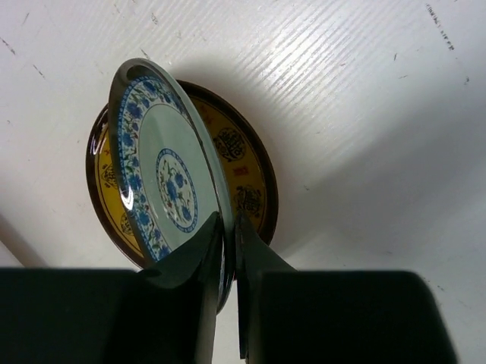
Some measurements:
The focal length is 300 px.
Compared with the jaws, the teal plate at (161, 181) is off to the left.
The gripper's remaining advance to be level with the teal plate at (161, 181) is 5.0 centimetres.
